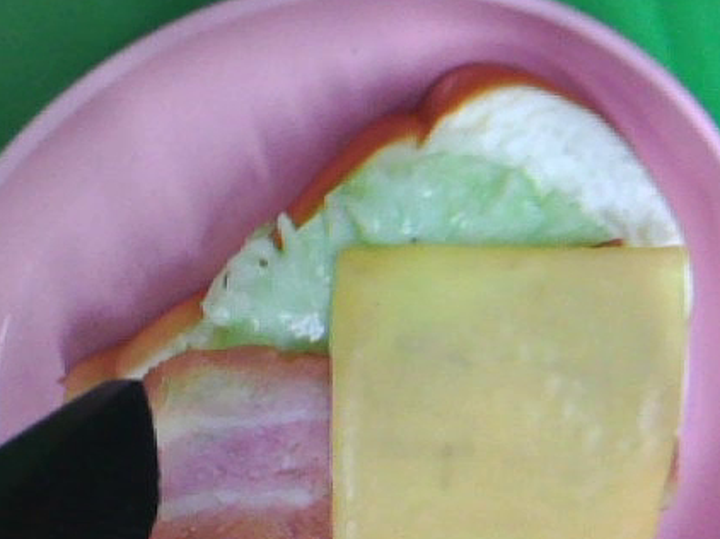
Input: Direction check: does moving the sandwich to the plate seen at (123,195) mean going left or right in the image?
Output: left
Input: Would a person carrying the plate seen at (123,195) over to the bacon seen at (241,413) have to move it toward the right or the left side of the photo?
Output: right
Input: Which way across the photo must the cheese be dragged so that it reaches the bacon? Answer right or left.
Output: left
Input: Is the cheese down or up from the sandwich as it appears in the image?
Output: down
Input: Considering only the image's vertical axis, to reach the sandwich, which way does the bacon need to move?
Output: up
